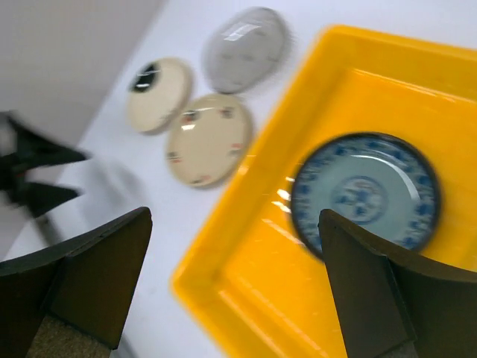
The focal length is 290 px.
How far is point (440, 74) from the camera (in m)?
0.297
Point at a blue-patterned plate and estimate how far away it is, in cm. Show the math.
Location: (370, 177)
Opposite edges: (290, 197), (438, 187)
Size in pixels = sqrt((438 - 290)^2 + (197 - 187)^2) = 148 px
Physical size: about 14.5 cm
Depth = focal length * physical size / size in pixels = 290 * 14.5 / 148 = 28.4 cm
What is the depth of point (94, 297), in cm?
9.4
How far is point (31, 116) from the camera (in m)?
0.564
